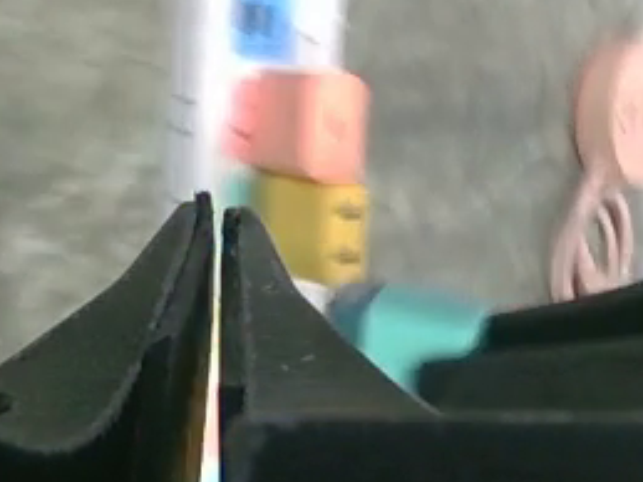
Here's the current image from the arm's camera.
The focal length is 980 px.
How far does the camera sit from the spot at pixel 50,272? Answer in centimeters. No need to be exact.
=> 38
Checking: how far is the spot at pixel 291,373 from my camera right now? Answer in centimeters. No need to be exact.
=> 9
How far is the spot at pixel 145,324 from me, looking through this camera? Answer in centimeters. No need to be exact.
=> 10
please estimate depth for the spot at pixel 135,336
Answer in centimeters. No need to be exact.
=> 9
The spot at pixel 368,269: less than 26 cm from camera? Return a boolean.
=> False
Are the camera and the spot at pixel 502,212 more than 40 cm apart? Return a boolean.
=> True
